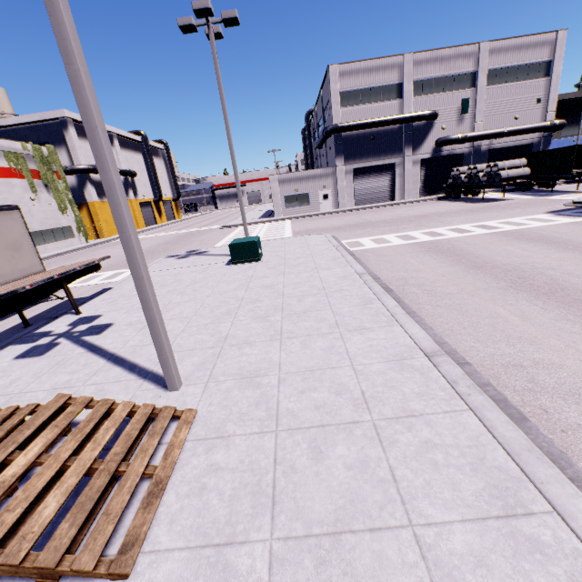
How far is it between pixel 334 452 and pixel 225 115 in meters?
14.0

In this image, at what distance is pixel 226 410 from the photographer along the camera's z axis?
14.1ft

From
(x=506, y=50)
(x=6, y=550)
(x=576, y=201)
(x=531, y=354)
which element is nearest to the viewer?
(x=6, y=550)

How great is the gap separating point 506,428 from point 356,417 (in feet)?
5.58

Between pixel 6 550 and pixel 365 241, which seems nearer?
pixel 6 550

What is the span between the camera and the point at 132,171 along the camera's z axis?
4794cm

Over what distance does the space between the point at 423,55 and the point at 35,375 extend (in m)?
41.6

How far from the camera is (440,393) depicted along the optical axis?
159 inches

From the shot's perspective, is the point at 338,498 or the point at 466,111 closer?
the point at 338,498

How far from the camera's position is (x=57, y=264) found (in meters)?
23.8

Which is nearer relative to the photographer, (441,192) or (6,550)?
(6,550)

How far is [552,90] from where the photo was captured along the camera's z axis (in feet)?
105

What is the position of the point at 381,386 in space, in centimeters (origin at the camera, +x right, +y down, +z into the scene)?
(135, 143, 433)

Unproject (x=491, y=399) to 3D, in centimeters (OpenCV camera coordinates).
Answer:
(281, 152, 407)

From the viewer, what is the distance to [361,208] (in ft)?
111

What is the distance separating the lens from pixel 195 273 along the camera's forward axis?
1309 centimetres

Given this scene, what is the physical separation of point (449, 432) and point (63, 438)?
5.24 m

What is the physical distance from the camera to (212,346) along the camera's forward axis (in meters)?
6.25

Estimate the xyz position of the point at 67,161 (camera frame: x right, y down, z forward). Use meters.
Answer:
(-29.20, -16.95, 38.06)

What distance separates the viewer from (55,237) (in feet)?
106

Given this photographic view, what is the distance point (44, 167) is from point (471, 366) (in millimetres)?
42963

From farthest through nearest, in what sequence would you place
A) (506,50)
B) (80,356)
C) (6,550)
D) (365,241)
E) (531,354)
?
1. (506,50)
2. (365,241)
3. (80,356)
4. (531,354)
5. (6,550)

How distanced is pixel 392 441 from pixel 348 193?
3540 cm
